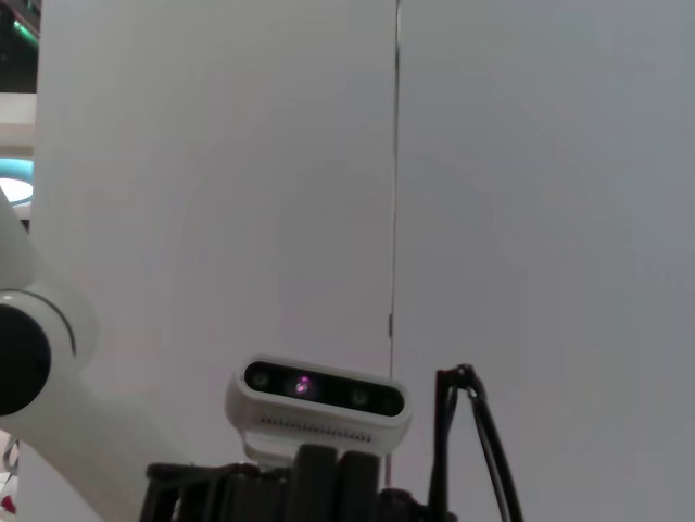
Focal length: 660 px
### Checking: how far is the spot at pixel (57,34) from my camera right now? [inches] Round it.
31 inches

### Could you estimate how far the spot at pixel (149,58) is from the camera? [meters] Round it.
0.78 meters

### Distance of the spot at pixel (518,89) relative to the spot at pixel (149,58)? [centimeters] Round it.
43 centimeters

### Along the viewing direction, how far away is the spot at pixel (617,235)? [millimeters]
739 millimeters

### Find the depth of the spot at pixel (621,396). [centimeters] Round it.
73 centimeters

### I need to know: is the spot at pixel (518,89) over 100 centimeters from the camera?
No

